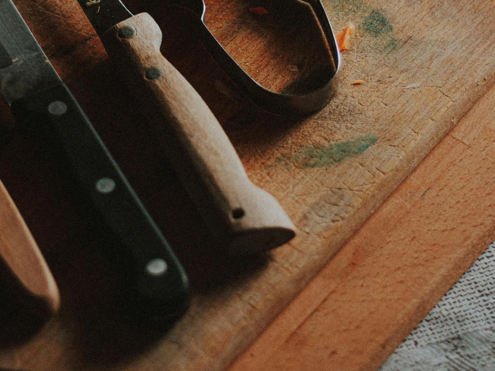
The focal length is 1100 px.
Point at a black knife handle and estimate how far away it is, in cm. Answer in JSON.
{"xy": [111, 203], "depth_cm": 43.8}
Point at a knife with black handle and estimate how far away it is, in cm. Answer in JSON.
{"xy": [48, 104], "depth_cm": 46.4}
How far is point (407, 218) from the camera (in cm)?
48.1
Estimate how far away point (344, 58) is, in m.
0.503
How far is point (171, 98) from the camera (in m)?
0.462
